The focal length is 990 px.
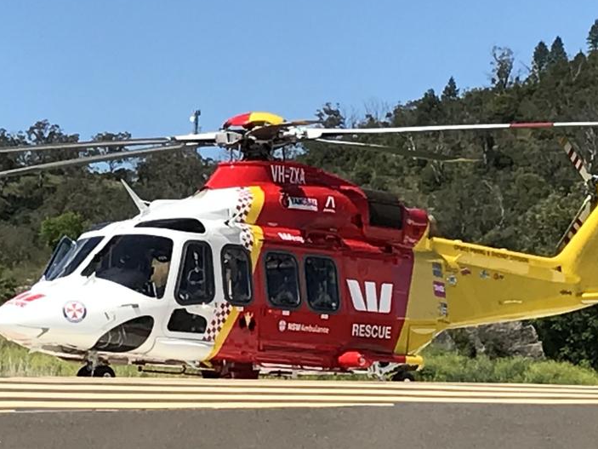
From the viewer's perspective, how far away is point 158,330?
40.4ft

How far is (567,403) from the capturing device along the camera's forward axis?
25.8ft

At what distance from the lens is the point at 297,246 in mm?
13553

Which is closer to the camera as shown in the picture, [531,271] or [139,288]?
[139,288]

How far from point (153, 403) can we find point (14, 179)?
62.7 metres

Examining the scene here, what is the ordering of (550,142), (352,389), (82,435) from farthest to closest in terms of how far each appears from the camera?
(550,142) → (352,389) → (82,435)

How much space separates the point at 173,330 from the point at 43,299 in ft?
5.43

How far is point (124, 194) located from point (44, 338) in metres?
48.4

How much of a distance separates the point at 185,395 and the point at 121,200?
50.2 m

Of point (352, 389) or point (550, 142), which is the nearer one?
point (352, 389)

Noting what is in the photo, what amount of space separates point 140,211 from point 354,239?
304 centimetres

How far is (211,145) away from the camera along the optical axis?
13680mm

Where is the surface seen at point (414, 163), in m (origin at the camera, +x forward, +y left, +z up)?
(79.57, -9.23, 4.88)

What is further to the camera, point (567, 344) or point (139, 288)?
point (567, 344)

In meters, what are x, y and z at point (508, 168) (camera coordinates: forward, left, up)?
(78.93, -16.54, 4.43)

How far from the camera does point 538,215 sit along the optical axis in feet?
161

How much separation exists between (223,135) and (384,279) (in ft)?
10.5

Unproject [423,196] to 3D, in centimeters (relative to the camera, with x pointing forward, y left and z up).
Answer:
(6894, -859, 194)

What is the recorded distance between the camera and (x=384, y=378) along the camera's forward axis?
47.7ft

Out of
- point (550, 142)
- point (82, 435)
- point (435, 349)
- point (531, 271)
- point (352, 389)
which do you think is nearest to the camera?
point (82, 435)

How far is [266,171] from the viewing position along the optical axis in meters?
13.8

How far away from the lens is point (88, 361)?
12463 mm

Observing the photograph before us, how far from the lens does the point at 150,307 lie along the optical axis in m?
12.3
